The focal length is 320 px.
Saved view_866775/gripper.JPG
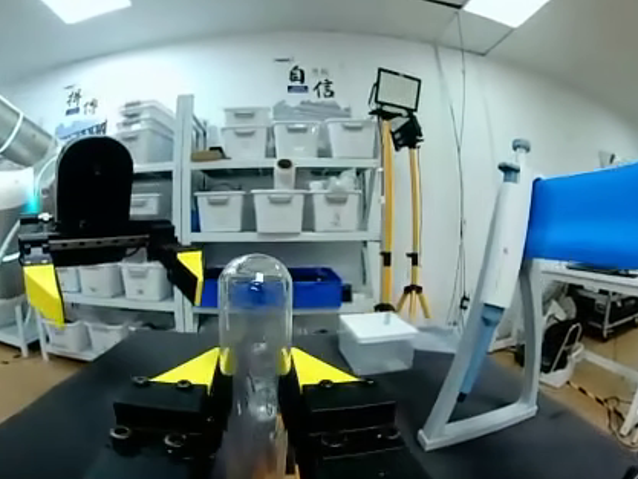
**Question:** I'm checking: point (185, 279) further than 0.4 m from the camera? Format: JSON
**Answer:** {"value": false}

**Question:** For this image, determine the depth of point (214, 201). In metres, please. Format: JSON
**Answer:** {"value_m": 1.76}

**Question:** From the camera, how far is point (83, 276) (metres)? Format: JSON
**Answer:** {"value_m": 1.65}

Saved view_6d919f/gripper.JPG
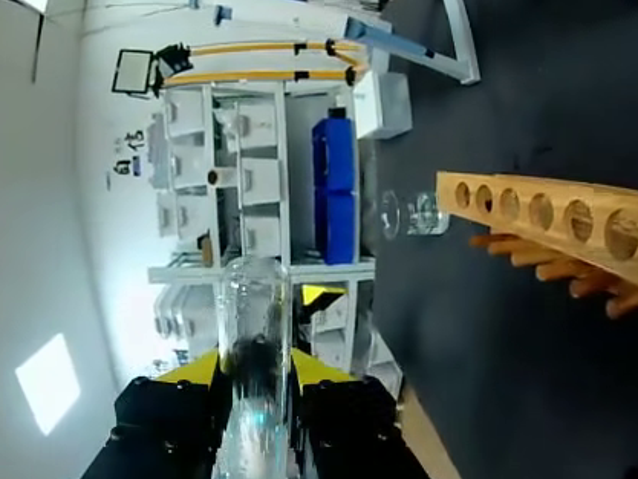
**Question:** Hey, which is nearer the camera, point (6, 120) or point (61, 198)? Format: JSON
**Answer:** {"value": "point (6, 120)"}

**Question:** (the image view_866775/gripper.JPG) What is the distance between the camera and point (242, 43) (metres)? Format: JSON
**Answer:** {"value_m": 2.23}

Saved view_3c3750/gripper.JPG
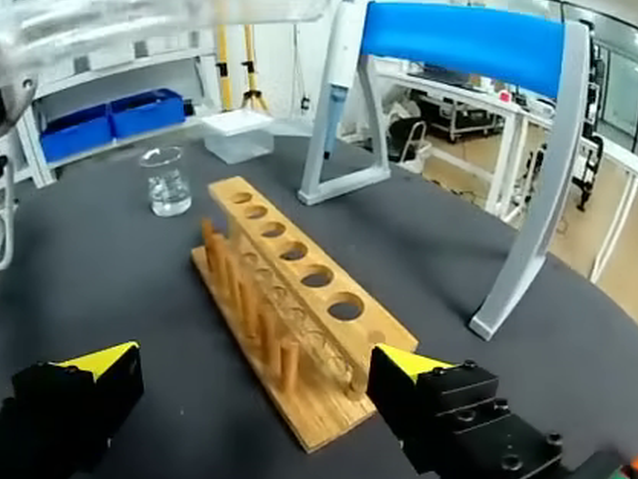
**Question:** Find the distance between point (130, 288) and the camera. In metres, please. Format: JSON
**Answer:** {"value_m": 0.30}

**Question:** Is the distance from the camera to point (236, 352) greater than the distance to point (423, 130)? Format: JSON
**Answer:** {"value": false}

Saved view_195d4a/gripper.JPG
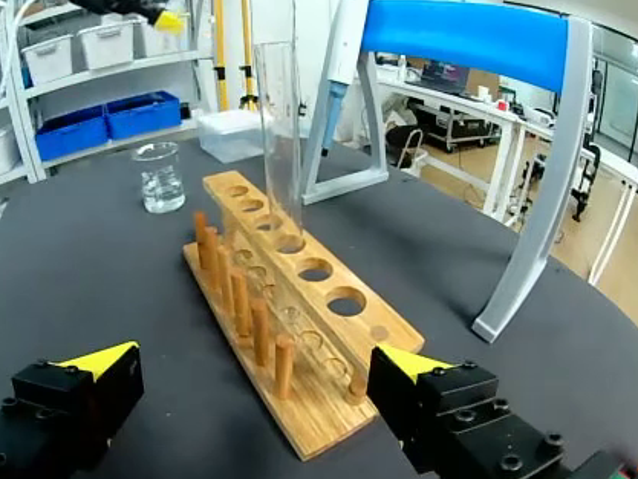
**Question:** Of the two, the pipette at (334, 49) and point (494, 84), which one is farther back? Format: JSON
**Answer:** {"value": "point (494, 84)"}

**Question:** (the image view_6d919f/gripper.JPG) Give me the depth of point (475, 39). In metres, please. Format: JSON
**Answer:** {"value_m": 0.29}

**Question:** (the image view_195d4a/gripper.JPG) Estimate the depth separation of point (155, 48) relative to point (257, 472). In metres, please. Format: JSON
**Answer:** {"value_m": 1.19}

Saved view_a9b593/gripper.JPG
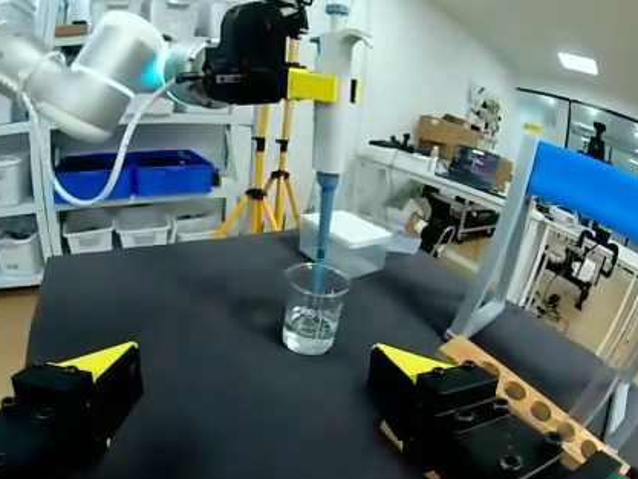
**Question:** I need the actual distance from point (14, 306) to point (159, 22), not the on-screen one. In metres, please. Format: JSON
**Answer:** {"value_m": 1.71}

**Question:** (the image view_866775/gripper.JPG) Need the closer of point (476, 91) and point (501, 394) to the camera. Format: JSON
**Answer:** {"value": "point (501, 394)"}

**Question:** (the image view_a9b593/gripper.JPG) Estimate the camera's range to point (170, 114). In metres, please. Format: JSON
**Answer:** {"value_m": 1.38}

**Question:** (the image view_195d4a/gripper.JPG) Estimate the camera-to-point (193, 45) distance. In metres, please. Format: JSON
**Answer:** {"value_m": 1.76}

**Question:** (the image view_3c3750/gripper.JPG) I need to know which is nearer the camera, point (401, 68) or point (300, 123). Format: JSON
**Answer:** {"value": "point (300, 123)"}

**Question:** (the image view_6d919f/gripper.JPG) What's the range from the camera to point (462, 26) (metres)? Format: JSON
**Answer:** {"value_m": 0.29}

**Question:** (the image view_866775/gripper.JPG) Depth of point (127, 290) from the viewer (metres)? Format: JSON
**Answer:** {"value_m": 1.69}

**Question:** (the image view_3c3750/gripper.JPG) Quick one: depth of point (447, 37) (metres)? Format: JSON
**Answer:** {"value_m": 0.24}

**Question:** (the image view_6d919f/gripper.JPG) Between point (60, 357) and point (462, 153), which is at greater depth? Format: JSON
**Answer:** {"value": "point (60, 357)"}

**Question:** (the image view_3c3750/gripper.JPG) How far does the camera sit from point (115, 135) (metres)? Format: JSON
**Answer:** {"value_m": 1.43}

